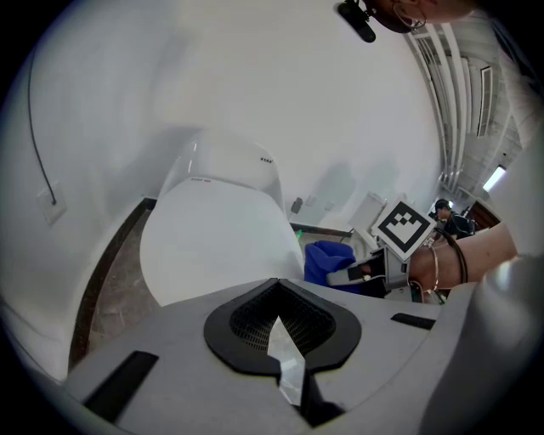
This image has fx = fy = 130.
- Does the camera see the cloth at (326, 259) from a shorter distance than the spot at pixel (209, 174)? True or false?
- true
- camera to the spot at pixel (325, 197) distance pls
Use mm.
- roughly 1139 mm
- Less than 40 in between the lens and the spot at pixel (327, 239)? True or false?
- false
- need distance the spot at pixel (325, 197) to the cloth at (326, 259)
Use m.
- roughly 1.043 m
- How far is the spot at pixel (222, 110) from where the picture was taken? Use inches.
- roughly 21.6 in
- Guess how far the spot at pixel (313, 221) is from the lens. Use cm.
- roughly 127.7 cm
